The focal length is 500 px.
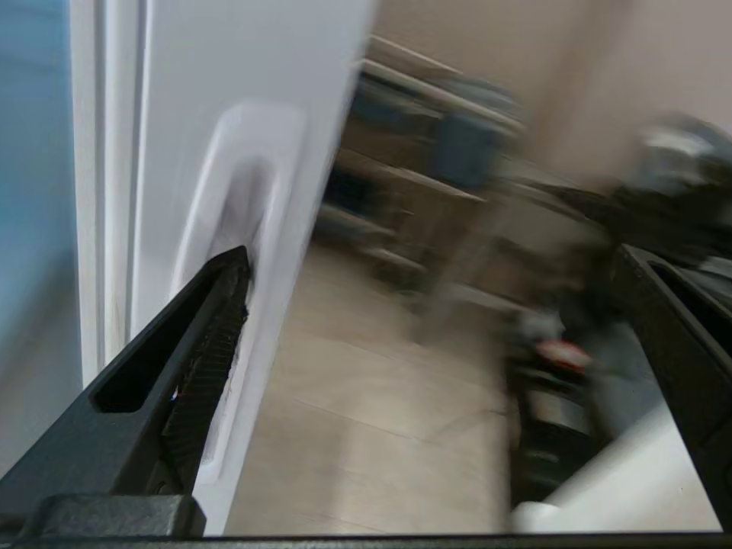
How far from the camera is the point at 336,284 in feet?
7.70

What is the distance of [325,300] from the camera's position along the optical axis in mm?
2251

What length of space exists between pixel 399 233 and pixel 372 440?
900mm

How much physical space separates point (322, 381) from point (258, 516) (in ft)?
1.86

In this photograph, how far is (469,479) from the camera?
5.792ft

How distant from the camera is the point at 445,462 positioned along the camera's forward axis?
5.906 feet

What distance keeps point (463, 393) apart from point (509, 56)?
132.9cm

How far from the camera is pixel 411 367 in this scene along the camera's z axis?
83.21 inches

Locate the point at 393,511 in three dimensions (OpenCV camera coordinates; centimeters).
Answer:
(9.0, 76.5, 159.5)

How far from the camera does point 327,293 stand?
89.83 inches

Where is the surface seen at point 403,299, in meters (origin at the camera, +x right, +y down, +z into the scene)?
(0.185, 0.122, 2.431)

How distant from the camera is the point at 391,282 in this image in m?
2.48

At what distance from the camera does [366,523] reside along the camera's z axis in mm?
1530

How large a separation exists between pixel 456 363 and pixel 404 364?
0.27m

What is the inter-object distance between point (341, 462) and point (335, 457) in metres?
0.03

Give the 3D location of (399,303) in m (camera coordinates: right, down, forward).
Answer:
(0.164, 0.143, 2.404)

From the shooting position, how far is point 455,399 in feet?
6.76
